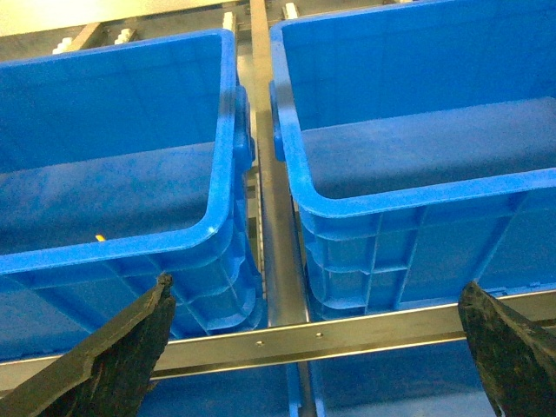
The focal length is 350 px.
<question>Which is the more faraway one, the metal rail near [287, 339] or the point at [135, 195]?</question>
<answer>The farther one is the point at [135, 195].</answer>
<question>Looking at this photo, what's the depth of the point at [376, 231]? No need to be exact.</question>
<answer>It's roughly 23 centimeters from the lens.</answer>
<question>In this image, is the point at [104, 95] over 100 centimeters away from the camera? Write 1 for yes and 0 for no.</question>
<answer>0</answer>
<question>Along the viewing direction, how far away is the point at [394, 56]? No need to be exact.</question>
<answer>Estimated at 45 centimeters.</answer>
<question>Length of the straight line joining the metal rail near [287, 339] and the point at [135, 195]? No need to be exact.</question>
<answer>My estimate is 30 centimeters.</answer>
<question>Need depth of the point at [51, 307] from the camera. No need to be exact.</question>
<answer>Roughly 26 centimeters from the viewpoint.</answer>
